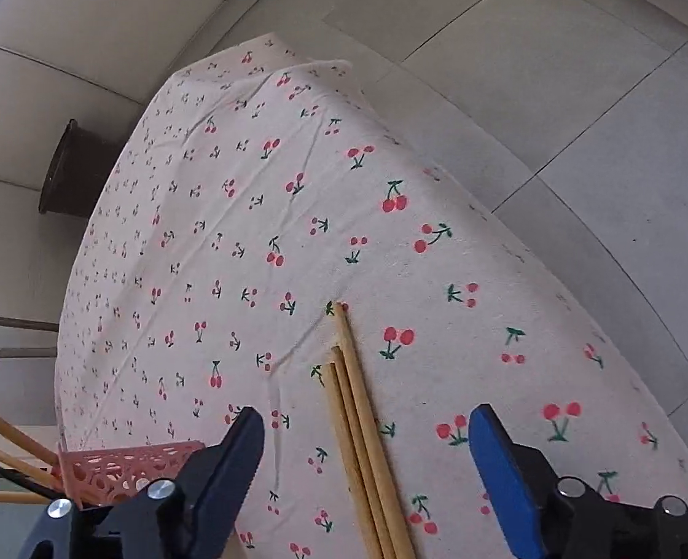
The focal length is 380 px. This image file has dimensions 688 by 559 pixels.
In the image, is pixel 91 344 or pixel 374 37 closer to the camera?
pixel 91 344

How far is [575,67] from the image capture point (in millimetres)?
366

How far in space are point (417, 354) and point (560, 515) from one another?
0.095 meters

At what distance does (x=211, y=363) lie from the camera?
227mm

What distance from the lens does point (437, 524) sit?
128 mm

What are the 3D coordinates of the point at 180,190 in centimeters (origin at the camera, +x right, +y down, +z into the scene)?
(-13.2, -7.4, 28.1)

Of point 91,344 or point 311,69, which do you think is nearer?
point 311,69

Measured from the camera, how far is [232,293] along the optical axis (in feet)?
0.737

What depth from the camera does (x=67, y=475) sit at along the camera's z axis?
13.6 centimetres

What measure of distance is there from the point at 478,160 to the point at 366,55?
311 millimetres

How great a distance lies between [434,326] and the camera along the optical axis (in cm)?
14.8

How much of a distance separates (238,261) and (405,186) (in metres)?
0.113

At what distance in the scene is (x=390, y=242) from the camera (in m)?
0.168

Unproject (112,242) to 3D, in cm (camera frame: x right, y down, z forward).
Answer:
(-25.7, -4.7, 36.4)

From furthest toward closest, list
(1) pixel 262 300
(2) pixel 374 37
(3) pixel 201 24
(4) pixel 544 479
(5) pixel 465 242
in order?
(3) pixel 201 24, (2) pixel 374 37, (1) pixel 262 300, (5) pixel 465 242, (4) pixel 544 479

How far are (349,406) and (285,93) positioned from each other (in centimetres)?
21.0

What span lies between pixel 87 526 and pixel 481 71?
1.884ft

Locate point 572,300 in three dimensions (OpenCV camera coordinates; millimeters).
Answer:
(98, 7, 142)

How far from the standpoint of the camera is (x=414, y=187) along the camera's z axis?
16.9cm

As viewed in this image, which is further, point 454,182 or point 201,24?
point 201,24

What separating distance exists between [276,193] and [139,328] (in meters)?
0.185

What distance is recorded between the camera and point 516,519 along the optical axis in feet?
0.216

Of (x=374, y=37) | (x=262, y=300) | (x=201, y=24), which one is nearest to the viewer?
(x=262, y=300)
